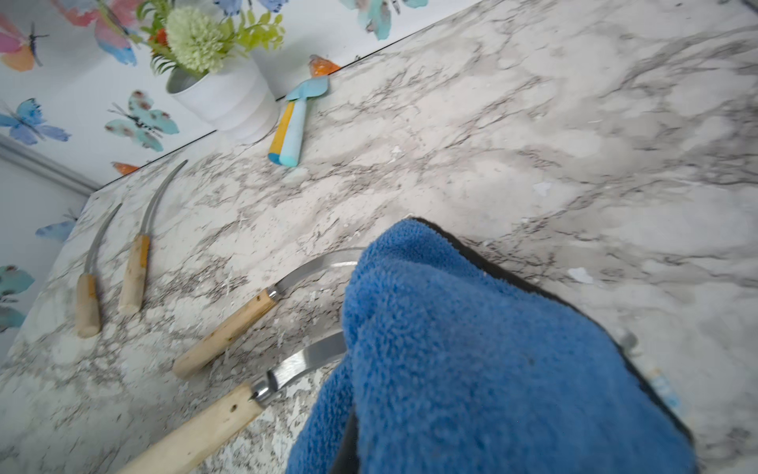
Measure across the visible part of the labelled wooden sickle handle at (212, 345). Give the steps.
True size ≈ 12.4 cm
Edge pixels: (175, 375), (271, 298)
Size in pixels = √((271 − 175)² + (375 − 298)²) = 123 px
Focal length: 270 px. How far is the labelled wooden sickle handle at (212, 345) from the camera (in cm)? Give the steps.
Distance from the camera = focal length × true size / size in pixels = 270 × 12.4 / 123 = 27.2 cm
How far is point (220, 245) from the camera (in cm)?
37.4
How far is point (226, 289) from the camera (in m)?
0.334
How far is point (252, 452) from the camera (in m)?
0.237
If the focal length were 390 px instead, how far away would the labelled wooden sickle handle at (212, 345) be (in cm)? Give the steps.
Distance from the camera = focal length × true size / size in pixels = 390 × 12.4 / 123 = 39.3 cm
